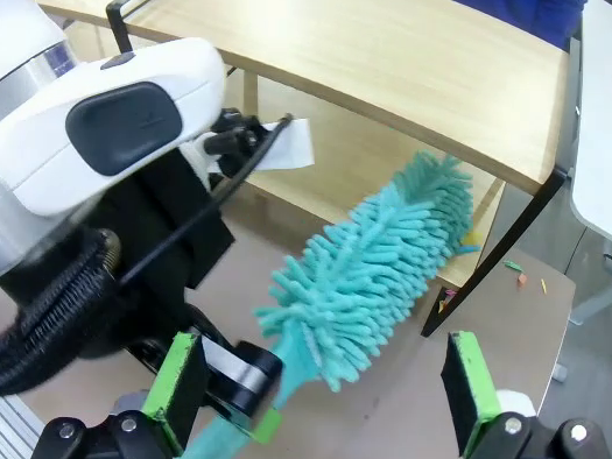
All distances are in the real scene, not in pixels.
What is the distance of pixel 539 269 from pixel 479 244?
0.803 ft

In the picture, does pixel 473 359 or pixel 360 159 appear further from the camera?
pixel 360 159

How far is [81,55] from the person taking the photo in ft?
2.005

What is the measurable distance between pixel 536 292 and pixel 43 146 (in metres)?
0.640

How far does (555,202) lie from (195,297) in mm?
1592

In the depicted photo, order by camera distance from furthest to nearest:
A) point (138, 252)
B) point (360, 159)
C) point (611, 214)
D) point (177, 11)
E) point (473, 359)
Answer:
point (611, 214) → point (360, 159) → point (177, 11) → point (138, 252) → point (473, 359)

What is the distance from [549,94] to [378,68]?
148 millimetres

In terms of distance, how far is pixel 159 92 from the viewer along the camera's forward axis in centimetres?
10.6

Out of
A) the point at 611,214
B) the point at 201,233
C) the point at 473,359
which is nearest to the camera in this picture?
the point at 473,359

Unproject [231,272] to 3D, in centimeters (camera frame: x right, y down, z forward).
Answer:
(-10.6, 6.0, 58.9)

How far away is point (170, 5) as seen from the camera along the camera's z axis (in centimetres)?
35.6

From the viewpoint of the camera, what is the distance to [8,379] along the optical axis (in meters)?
0.115

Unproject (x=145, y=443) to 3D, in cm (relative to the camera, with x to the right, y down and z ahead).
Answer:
(-3.7, 4.9, 8.2)

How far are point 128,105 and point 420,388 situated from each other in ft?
1.658

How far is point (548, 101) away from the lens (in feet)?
0.963

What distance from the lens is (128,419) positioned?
0.088 m

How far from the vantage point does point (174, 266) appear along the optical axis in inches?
6.46

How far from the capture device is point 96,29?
2.127 feet

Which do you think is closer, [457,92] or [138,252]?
[138,252]

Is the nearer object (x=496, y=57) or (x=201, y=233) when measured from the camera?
(x=201, y=233)

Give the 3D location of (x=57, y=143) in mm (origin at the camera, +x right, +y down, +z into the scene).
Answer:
(-69, -24, 102)

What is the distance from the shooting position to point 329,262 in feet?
1.007

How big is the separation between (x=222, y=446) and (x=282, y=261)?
0.391 m
